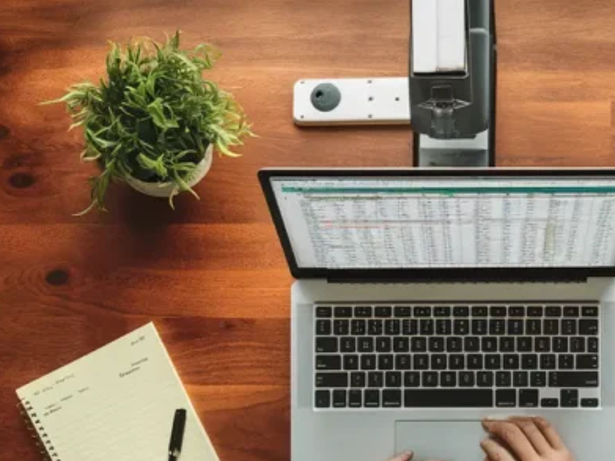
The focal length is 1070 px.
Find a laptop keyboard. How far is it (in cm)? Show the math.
Pixel: (456, 356)
Endpoints: (315, 356), (598, 356)
Size in pixels = 598 - 315 = 283 px
Physical size ≈ 27.4 cm
Depth = focal length · physical size / size in pixels = 1070 · 27.4 / 283 = 103.6 cm
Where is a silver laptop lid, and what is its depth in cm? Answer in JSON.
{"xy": [455, 222], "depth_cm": 95.2}
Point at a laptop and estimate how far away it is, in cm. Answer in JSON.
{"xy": [452, 317], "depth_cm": 103.6}
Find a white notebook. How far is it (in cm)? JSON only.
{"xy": [131, 453], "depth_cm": 104.2}
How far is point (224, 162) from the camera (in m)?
1.097
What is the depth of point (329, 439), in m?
1.036
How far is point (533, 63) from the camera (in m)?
1.096
